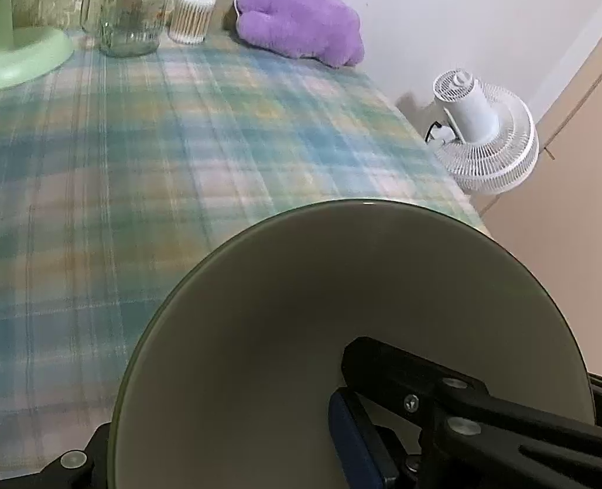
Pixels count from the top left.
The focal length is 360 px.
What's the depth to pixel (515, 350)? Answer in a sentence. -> It's about 9.6 cm away.
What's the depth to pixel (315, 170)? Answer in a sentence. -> It's about 34.3 cm away.
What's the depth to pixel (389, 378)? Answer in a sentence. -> It's about 9.5 cm away.
